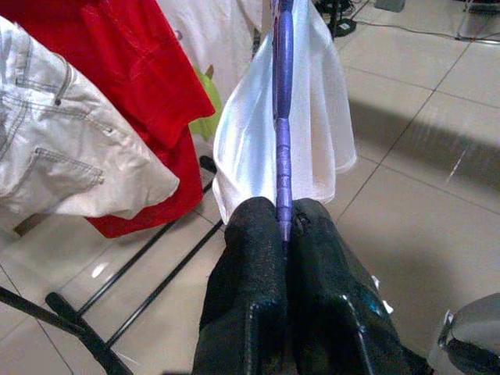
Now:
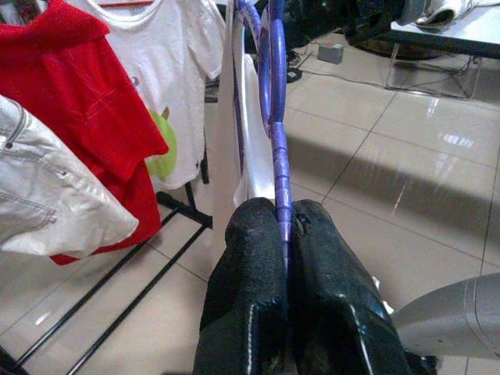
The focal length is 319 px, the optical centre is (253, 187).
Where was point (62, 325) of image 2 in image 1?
[116, 280]
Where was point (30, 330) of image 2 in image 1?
[88, 282]
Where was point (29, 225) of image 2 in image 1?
[79, 186]
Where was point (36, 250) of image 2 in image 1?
[87, 211]
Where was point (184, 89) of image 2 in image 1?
[230, 44]
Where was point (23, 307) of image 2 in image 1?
[82, 261]
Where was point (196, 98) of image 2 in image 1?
[243, 55]
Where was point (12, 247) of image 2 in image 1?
[64, 209]
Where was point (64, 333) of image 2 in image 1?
[118, 287]
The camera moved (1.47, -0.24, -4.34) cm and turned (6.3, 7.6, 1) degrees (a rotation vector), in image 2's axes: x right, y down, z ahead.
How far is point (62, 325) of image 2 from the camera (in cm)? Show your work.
Match in image 1: (116, 280)
Lens distortion: small
With the camera's turn undone = (116, 280) rotated by (-6.3, -7.6, -1) degrees = (57, 331)
Parallax in y = 331 − 325 = 6 px, too small to triangulate
Estimated depth ≈ 93.6 cm
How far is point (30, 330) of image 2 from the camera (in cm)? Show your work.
Match in image 1: (88, 282)
Lens distortion: small
With the camera's turn undone = (88, 282) rotated by (-6.3, -7.6, -1) degrees = (23, 336)
Parallax in x = 23 − 30 = -7 px, too small to triangulate
Estimated depth ≈ 92.8 cm
